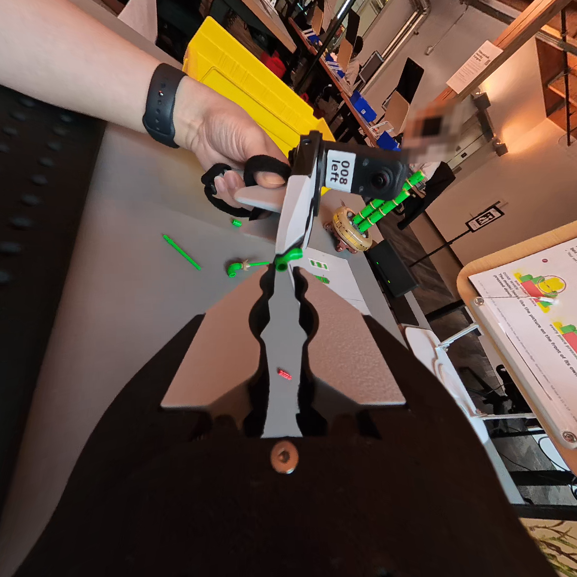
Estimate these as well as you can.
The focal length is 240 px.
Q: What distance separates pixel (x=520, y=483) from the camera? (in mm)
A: 1382 millimeters
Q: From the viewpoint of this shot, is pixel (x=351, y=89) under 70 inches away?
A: no
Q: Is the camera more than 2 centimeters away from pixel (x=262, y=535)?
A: yes
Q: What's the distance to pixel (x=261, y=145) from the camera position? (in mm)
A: 202 millimeters
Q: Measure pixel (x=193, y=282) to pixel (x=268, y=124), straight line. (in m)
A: 0.280 meters
